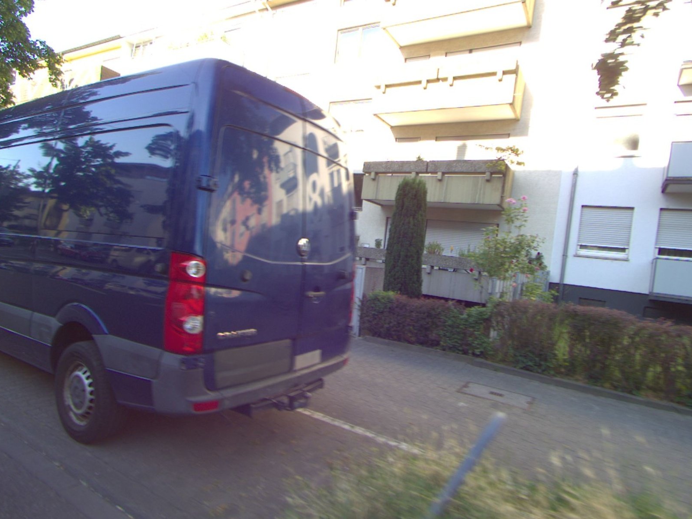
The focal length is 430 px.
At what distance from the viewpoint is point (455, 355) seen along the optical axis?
6.60 m

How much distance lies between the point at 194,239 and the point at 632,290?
41.6ft

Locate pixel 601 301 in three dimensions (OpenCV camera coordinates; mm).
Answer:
(7215, 1140, 12025)

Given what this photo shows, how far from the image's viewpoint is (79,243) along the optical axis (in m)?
3.02

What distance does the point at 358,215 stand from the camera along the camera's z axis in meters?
3.95

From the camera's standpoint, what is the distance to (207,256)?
249 cm

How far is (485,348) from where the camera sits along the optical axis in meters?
6.35

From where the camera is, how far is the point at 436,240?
14636 millimetres

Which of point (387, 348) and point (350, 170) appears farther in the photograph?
point (387, 348)

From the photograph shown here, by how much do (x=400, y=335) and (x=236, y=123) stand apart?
513cm

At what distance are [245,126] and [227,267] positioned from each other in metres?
0.87

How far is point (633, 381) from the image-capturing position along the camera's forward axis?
5350mm

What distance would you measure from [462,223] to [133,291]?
12.7m

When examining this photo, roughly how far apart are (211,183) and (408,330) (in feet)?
16.7

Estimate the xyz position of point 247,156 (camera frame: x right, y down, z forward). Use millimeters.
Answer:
(-627, -627, 2736)

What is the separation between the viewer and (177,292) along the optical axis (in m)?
2.50

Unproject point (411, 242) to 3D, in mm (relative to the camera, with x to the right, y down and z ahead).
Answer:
(1562, -390, 10145)

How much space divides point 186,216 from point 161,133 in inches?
24.3

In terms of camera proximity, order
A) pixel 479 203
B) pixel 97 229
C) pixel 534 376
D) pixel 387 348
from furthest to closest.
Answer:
pixel 479 203
pixel 387 348
pixel 534 376
pixel 97 229

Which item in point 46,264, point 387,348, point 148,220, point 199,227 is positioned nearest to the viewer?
point 199,227

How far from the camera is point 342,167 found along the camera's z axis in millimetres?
3631

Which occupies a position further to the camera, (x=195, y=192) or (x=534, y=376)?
(x=534, y=376)

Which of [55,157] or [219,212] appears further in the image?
[55,157]
